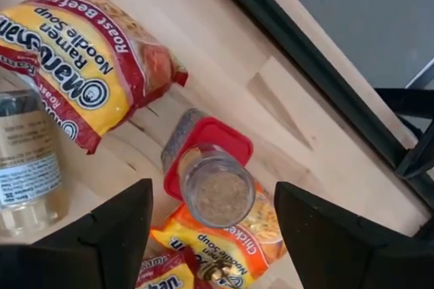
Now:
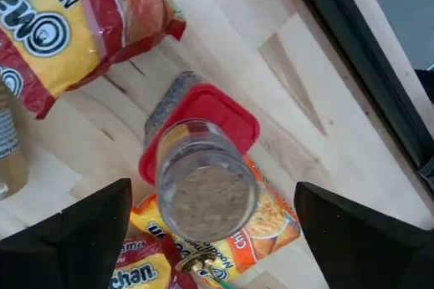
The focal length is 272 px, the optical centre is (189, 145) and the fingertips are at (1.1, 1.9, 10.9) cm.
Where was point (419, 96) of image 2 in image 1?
[382, 109]
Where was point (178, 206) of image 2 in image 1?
[201, 200]
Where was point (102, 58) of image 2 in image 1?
[130, 106]
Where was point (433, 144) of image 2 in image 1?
[402, 148]
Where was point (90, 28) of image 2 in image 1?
[122, 86]
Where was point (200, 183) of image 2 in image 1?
[214, 183]
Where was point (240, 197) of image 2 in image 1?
[242, 191]
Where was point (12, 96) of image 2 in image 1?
[61, 141]
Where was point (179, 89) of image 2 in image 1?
[187, 123]
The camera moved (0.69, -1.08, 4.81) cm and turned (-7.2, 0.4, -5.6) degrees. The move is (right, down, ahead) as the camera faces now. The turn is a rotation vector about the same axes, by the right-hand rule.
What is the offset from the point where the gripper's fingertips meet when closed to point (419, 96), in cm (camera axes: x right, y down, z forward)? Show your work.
Match in image 1: (382, 109)
Lens distortion: small
Corrected for the turn = (382, 109) rotated by (7.2, -0.4, 5.6) degrees = (387, 93)
Shift in x = 387 - 419 = -32 px
Pixels from centre = 387 - 189 = 198 px
Depth = (focal length * move right - pixels from centre * move ahead) / shift = (272 * 0.69 - 198 * 4.81) / (-32) = (187.68 - 952.38) / (-32) = -764.7 / (-32) = 23.9 cm
Right of the camera ≈ 20.4 cm
Down from the camera ≈ -4.4 cm
Offset = (right, down, depth) - fingertips = (20.4, -4.4, 23.9) - (1.1, 1.9, 10.9) = (19.3, -6.3, 13.0) cm
Is that point where the fingertips would close? no
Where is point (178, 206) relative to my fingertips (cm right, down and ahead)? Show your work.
Match in image 1: (201, 200)
Lens distortion: small
Corrected for the turn = (201, 200) rotated by (7.2, -0.4, 5.6) degrees = (195, 166)
Shift in y = 166 - 206 = -40 px
Pixels from centre = 166 - 145 = 21 px
Depth = (focal length * move down - pixels from centre * move ahead) / shift = (272 * (-1.08) - 21 * 4.81) / (-40) = (-293.76 - 101.01) / (-40) = -394.77 / (-40) = 9.9 cm
Right of the camera = (x - centre x) * depth / focal length = (178 - 189) * 9.9 / 272 = -0.4 cm
Down from the camera = (y - centre y) * depth / focal length = (206 - 145) * 9.9 / 272 = 2.2 cm
Offset = (right, down, depth) - fingertips = (-0.4, 2.2, 9.9) - (1.1, 1.9, 10.9) = (-1.5, 0.3, -1.0) cm
Is that point where the fingertips would close? yes
